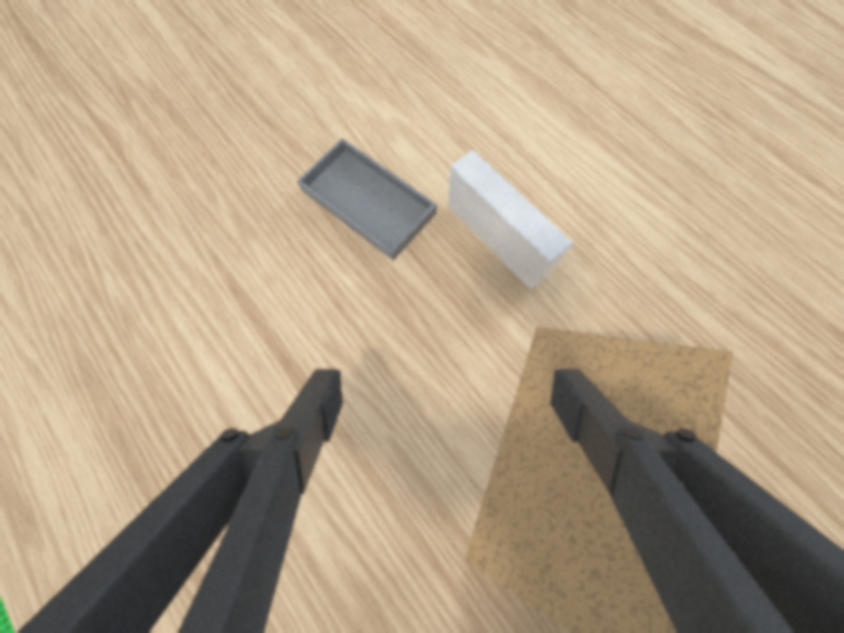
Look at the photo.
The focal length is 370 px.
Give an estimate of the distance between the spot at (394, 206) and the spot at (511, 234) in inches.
3.0

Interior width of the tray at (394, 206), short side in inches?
1.4

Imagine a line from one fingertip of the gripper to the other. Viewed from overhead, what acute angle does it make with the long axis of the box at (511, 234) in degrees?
50

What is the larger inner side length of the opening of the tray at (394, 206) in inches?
2.8

